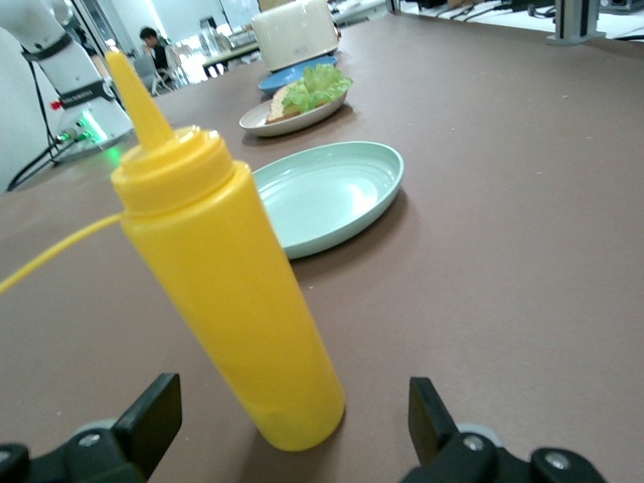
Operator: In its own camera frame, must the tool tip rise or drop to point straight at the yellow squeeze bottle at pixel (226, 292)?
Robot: Up.
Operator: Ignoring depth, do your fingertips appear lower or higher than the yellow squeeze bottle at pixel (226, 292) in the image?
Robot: Lower.
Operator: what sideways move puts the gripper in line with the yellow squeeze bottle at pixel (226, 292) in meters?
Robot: Left: 0.022 metres.
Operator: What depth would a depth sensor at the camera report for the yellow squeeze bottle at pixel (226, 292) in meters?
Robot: About 0.131 metres.
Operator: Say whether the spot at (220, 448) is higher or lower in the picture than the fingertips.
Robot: Lower.
